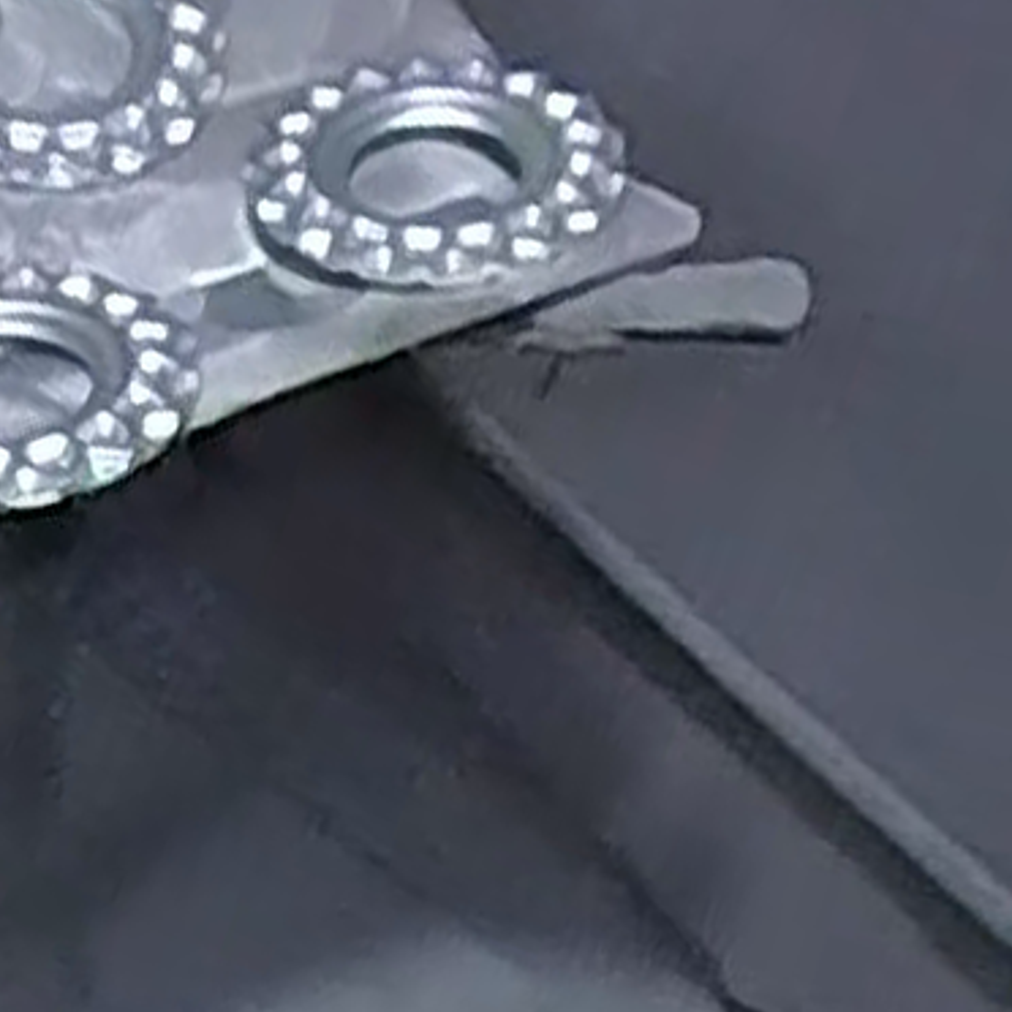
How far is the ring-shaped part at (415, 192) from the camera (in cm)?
96.1
